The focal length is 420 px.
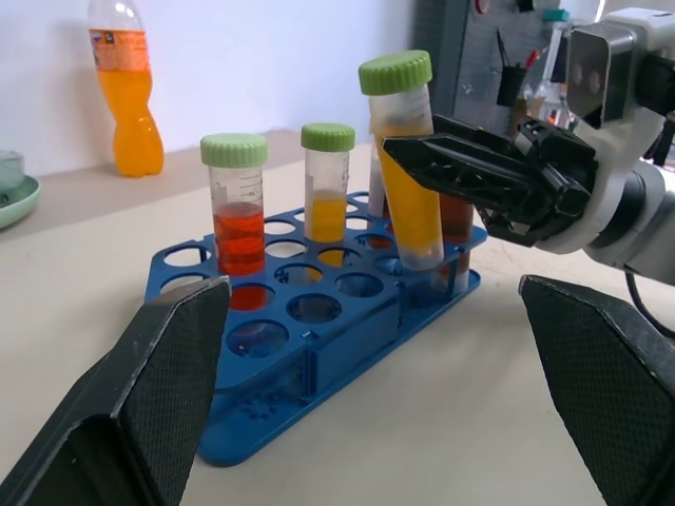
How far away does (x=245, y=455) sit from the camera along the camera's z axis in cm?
18.2

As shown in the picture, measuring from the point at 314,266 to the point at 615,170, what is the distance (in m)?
0.16

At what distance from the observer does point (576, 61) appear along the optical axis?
20.0 cm

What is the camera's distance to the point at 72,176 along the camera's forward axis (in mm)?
547

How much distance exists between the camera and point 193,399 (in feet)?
0.25

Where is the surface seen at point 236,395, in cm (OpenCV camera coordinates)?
(-5.0, 7.1, 21.0)

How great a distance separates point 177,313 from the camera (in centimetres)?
7.3

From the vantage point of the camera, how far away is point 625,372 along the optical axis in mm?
66

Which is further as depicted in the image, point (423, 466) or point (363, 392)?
point (363, 392)

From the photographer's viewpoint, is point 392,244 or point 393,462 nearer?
point 393,462

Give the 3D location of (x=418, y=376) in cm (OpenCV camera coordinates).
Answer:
(4.6, 6.9, 23.5)

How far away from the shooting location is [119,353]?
0.06m

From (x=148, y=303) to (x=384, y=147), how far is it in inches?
6.01

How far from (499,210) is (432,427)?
11.3 centimetres

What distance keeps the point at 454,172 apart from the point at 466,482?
139mm

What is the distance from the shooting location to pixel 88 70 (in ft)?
1.81

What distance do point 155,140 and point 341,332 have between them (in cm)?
47.1

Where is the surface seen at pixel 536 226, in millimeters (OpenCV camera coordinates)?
(104, -14, 216)

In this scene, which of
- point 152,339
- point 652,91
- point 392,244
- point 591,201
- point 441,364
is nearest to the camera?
point 152,339

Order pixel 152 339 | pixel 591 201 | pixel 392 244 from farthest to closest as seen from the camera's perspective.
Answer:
pixel 392 244 → pixel 591 201 → pixel 152 339

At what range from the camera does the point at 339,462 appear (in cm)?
18.4

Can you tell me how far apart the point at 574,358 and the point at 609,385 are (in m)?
0.01

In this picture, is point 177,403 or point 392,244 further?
point 392,244
